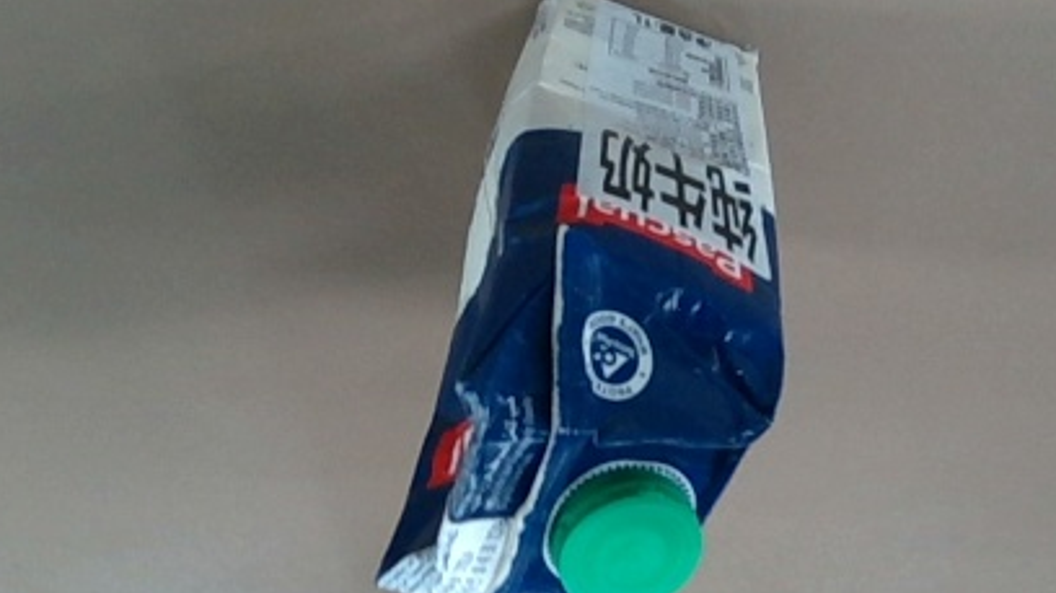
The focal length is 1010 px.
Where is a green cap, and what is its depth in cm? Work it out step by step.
Location: (630, 529)
Opposite edges: (558, 571), (699, 526)
Apparent size = √((699 - 558)² + (571 - 526)²) = 148 px
Actual size ≈ 3.0 cm
Distance from the camera = focal length × actual size / apparent size = 1010 × 3.0 / 148 = 20.5 cm
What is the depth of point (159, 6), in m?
0.34
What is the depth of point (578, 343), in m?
0.20
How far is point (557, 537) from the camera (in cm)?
20.1
